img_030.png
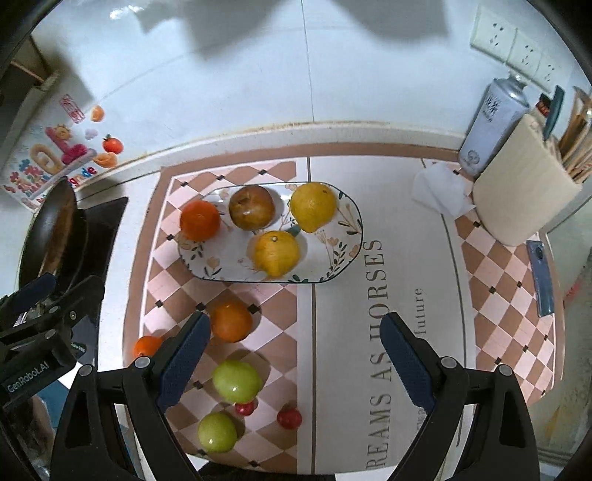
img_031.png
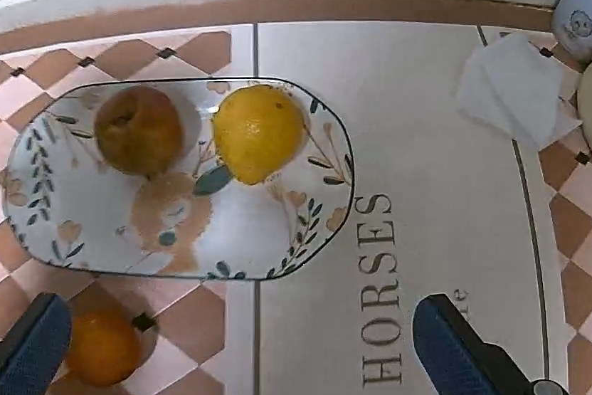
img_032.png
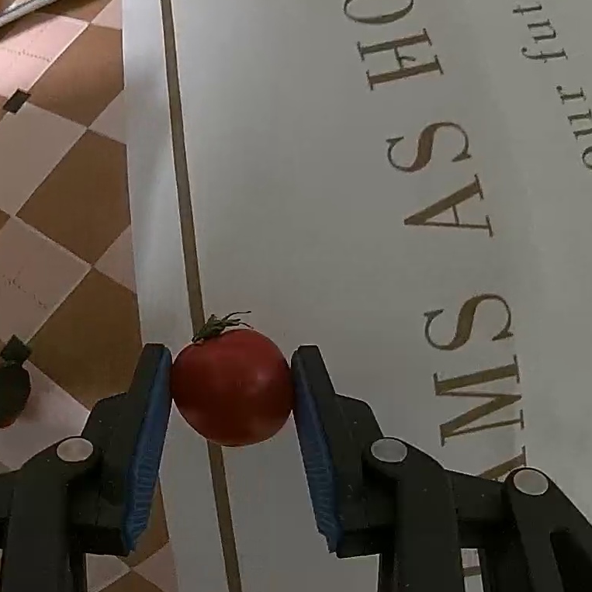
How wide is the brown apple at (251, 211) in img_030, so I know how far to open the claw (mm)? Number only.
63
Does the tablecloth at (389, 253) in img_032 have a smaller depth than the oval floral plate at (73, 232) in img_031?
Yes.
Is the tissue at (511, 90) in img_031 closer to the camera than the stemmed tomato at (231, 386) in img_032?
No.
